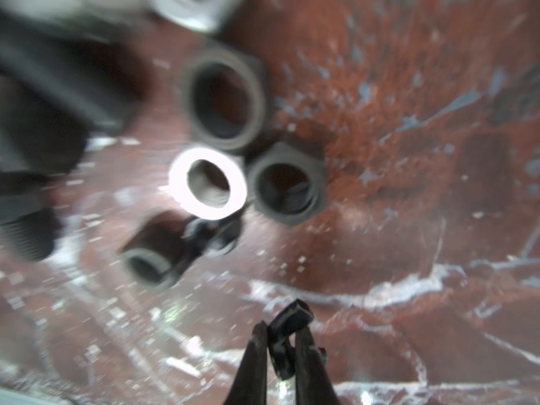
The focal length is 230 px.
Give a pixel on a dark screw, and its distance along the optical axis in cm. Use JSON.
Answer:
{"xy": [295, 313], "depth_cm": 8.7}

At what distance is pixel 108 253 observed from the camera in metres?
0.119

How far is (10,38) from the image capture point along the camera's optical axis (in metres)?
0.055

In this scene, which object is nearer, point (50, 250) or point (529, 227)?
point (529, 227)

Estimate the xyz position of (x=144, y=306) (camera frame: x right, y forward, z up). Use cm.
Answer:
(-7.4, 13.8, -5.8)

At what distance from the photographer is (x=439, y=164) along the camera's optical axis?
6.7 centimetres

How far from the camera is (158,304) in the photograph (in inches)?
5.29

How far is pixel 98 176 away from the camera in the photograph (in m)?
0.095

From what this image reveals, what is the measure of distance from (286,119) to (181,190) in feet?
0.130

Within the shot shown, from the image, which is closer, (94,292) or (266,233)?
(266,233)

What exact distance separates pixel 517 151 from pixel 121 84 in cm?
11.4

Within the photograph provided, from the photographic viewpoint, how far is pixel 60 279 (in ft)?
0.458

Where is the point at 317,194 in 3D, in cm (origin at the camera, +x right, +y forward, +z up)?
(1.3, 6.5, 0.2)

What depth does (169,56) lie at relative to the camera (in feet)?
0.222

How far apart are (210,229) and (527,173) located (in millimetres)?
105

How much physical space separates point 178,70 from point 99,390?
0.304 meters

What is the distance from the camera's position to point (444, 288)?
90mm

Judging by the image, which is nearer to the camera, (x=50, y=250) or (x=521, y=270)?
(x=521, y=270)
